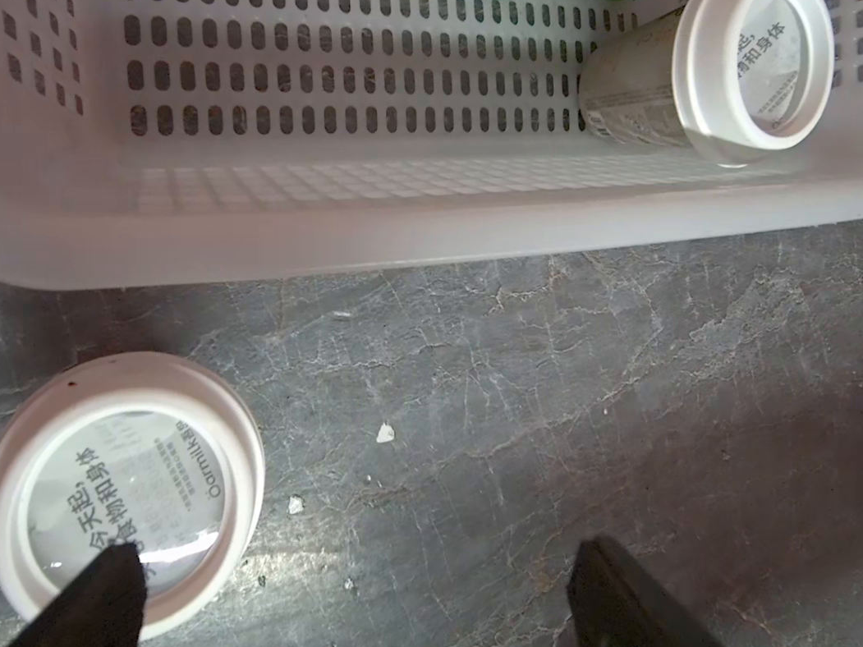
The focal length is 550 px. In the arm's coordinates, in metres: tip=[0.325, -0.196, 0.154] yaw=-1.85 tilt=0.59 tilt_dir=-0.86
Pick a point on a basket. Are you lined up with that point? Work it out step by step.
Basket: pixel (343, 242)
Where the gripper would land: (239, 390)
Offset right in the image ≈ 0.011 m
Offset up in the image ≈ 0.054 m
Image right, in the arm's axes = (cos(yaw), sin(yaw)) = (cos(-1.85), sin(-1.85)) = (-0.276, -0.961)
Image up, in the arm's axes = (-sin(yaw), cos(yaw)) = (0.961, -0.276)
Move = offset right * image right + offset up * image up = 0.011 * (-0.276, -0.961) + 0.054 * (0.961, -0.276) = (0.049, -0.025) m
Goal = tip + move = (0.325, -0.196) + (0.049, -0.025) = (0.374, -0.221) m
Length of the move = sqrt(0.049^2 + (-0.025)^2) = 0.055 m
Lined up (within 0.02 m)? 0.055 >= 0.02, so no
